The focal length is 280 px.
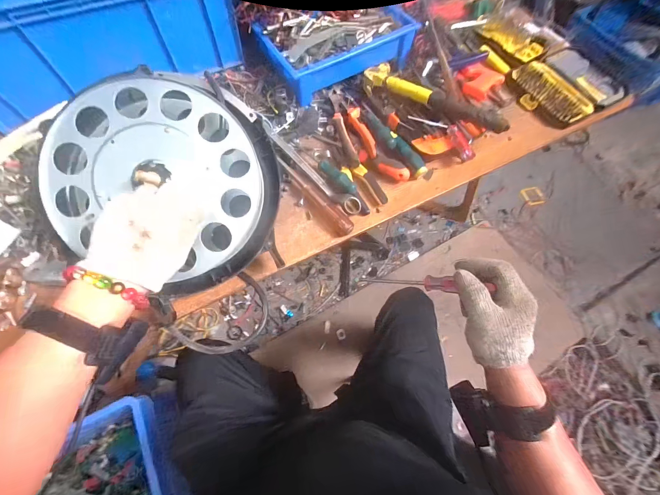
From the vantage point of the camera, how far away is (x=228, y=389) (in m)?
0.55

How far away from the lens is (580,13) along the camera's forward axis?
171.9 centimetres

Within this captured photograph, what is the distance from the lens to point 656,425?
44.77 inches

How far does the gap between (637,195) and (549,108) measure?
5.696 feet

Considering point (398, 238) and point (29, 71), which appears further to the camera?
point (398, 238)

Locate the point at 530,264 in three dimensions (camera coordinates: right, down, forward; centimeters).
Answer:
(94.8, 8.2, 132.3)

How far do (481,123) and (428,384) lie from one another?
1.649 feet

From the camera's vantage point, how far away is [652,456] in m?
1.06

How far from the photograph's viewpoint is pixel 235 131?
0.38 meters

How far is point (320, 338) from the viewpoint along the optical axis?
1079 mm

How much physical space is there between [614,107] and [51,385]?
1.01 m

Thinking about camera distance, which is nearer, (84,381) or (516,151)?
(84,381)

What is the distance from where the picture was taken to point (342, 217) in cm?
47.1

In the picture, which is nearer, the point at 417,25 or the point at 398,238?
the point at 417,25

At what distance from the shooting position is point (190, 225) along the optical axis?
1.142 ft

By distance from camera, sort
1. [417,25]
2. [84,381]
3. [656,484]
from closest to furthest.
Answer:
[84,381] → [417,25] → [656,484]

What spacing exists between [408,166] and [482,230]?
1.02 meters

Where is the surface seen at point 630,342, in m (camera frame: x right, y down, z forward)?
(1.330, 0.419, 1.240)

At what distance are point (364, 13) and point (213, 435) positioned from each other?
0.90 metres

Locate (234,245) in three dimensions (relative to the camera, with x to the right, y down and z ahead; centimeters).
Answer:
(-13.2, -0.3, 38.7)

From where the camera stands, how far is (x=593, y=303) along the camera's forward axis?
1312mm

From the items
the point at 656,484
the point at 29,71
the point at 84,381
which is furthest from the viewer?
the point at 656,484

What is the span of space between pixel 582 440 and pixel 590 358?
1.132 feet
